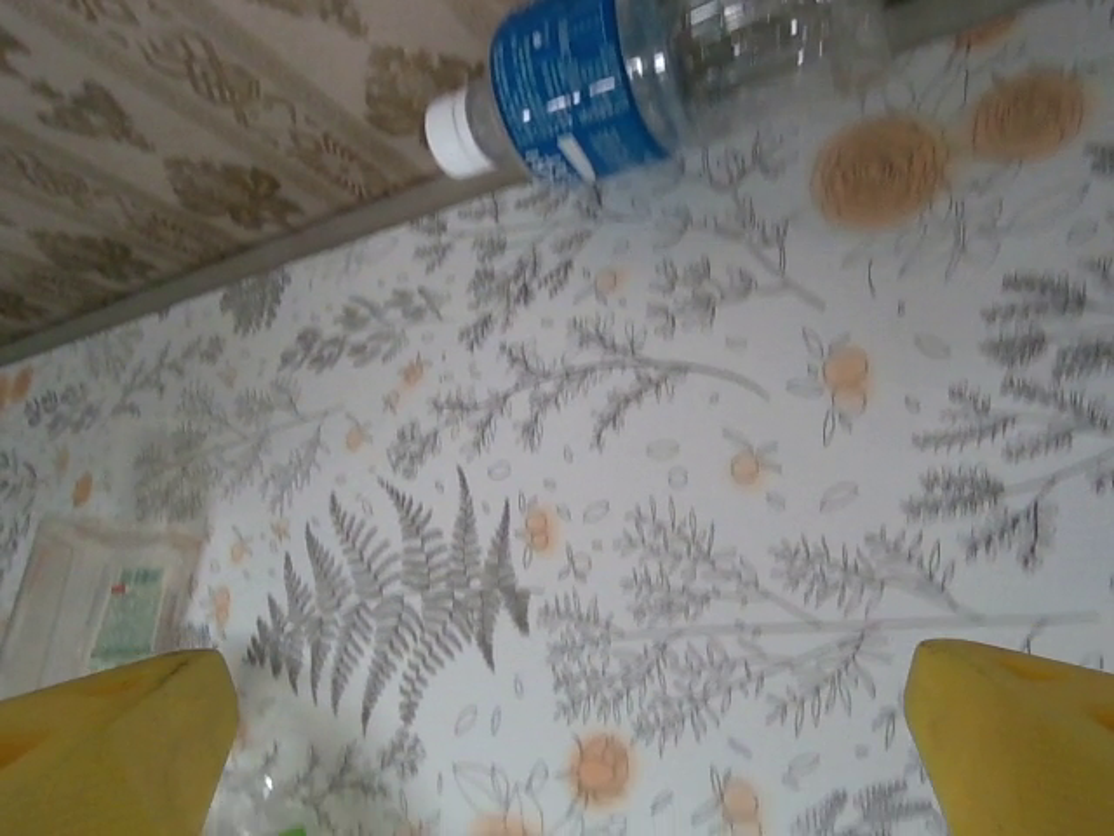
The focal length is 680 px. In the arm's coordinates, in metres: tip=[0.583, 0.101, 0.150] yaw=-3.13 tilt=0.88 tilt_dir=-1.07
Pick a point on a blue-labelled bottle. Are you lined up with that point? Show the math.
Blue-labelled bottle: at (592, 79)
Going straight down, the gripper lands at: (785, 651)
Error right in the image ≈ -0.024 m
Error up in the image ≈ 0.169 m
Image right, in the arm's axes = (cos(yaw), sin(yaw)) = (cos(-3.13), sin(-3.13)) = (-1.000, -0.012)
Image up, in the arm's axes = (-sin(yaw), cos(yaw)) = (0.012, -1.000)
Move = error right * image right + error up * image up = -0.024 * (-1.000, -0.012) + 0.169 * (0.012, -1.000) = (0.026, -0.169) m
Goal = tip + move = (0.583, 0.101) + (0.026, -0.169) = (0.609, -0.068) m
Length of the move = sqrt(0.026^2 + (-0.169)^2) = 0.171 m
Lined up (within 0.02 m)? 0.171 >= 0.02, so no
